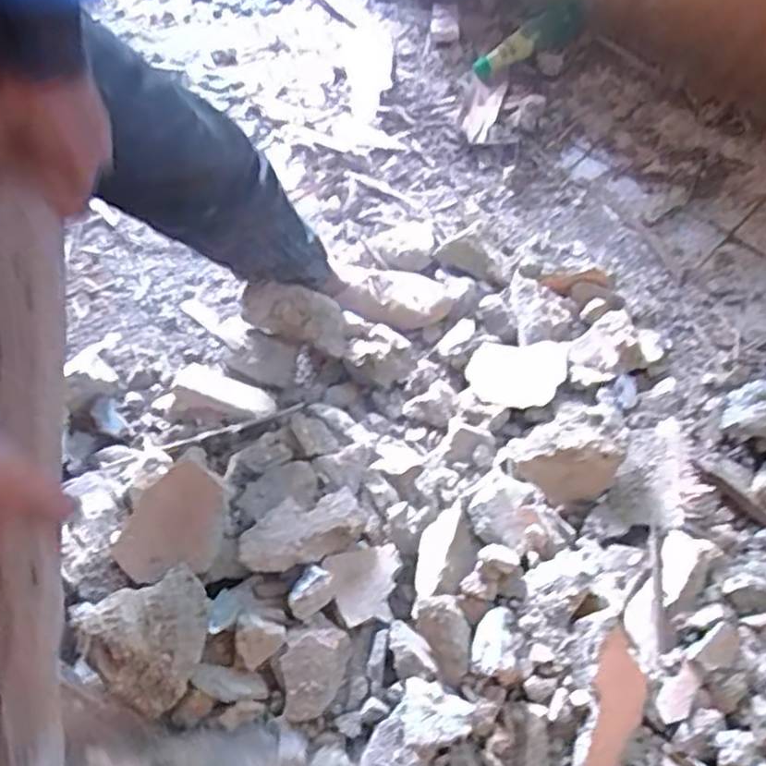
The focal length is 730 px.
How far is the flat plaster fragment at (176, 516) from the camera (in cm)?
76.1
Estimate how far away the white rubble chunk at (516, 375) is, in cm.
107.3
